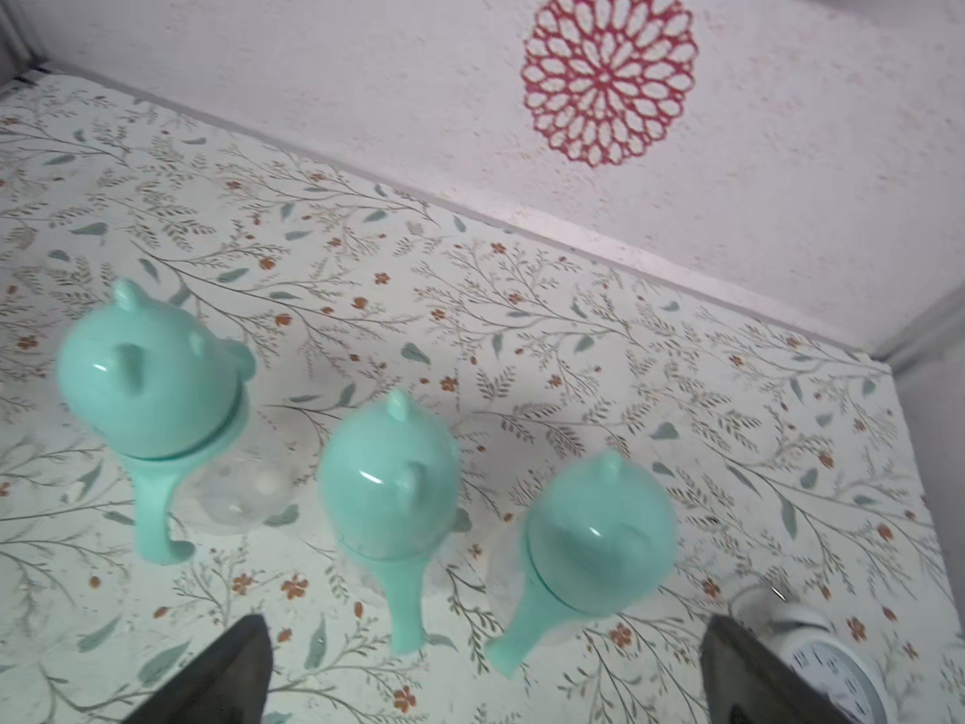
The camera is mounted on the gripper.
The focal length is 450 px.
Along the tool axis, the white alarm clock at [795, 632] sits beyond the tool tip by 6.0 inches.
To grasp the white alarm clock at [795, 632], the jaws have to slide right.
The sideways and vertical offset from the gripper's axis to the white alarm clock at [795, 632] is 8.7 inches right and 7.9 inches down.
